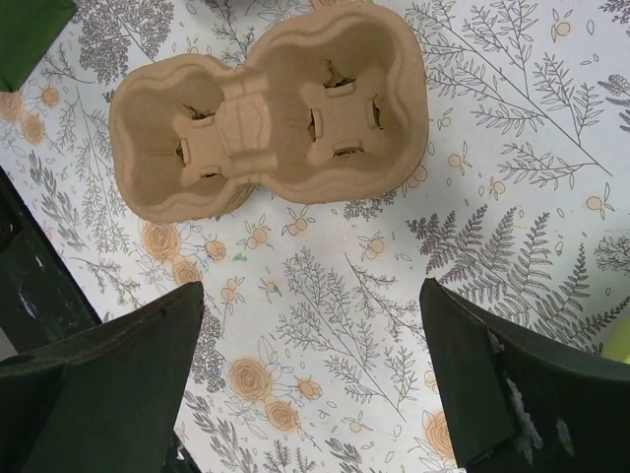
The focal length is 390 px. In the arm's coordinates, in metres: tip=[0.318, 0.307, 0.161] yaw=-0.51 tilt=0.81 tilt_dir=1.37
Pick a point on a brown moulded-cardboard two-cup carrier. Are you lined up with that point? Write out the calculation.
Brown moulded-cardboard two-cup carrier: at (320, 120)
Spot straight below the gripper: (374, 245)
Error right in the picture ≈ -0.032 m
Error up in the picture ≈ 0.086 m
Picture right, in the arm's axes = (cos(yaw), sin(yaw)) = (cos(-0.51), sin(-0.51)) = (0.873, -0.488)
Picture up, in the arm's axes = (-sin(yaw), cos(yaw)) = (0.488, 0.873)
Move = error right × picture right + error up × picture up = -0.032 × (0.873, -0.488) + 0.086 × (0.488, 0.873) = (0.014, 0.091) m
New position = tip + move = (0.318, 0.307) + (0.014, 0.091) = (0.332, 0.398) m
Length of the move = √(0.014² + 0.091²) = 0.092 m
Lined up (within 0.02 m)? 0.092 ≥ 0.02, so no
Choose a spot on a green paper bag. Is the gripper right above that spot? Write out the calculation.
Green paper bag: at (31, 24)
Spot straight below the gripper: (374, 245)
Error right in the picture ≈ -0.286 m
Error up in the picture ≈ 0.181 m
Picture right, in the arm's axes = (cos(yaw), sin(yaw)) = (cos(-0.51), sin(-0.51)) = (0.873, -0.488)
Picture up, in the arm's axes = (-sin(yaw), cos(yaw)) = (0.488, 0.873)
Move = error right × picture right + error up × picture up = -0.286 × (0.873, -0.488) + 0.181 × (0.488, 0.873) = (-0.161, 0.298) m
New position = tip + move = (0.318, 0.307) + (-0.161, 0.298) = (0.157, 0.605) m
Length of the move = √((-0.161)² + 0.298²) = 0.339 m
Lined up (within 0.02 m)? 0.339 ≥ 0.02, so no
